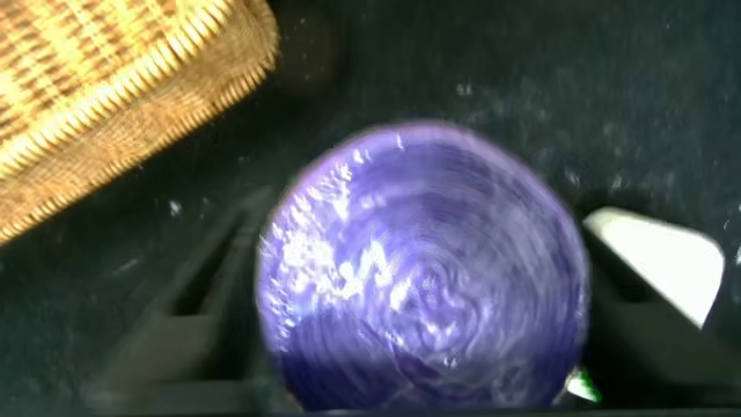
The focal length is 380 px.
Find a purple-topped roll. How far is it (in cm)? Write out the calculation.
Pixel: (423, 279)
Opposite edges: (258, 266), (586, 264)
Size in the image = √((586 − 258)² + (266 − 264)²) = 328 px
Actual size ≈ 5.8 cm
Distance = focal length × actual size / size in the image = 380 × 5.8 / 328 = 6.7 cm
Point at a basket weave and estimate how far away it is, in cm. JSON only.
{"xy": [124, 70], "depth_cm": 10.3}
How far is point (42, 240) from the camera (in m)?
0.178
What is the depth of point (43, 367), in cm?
18.6
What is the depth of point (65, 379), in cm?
18.7
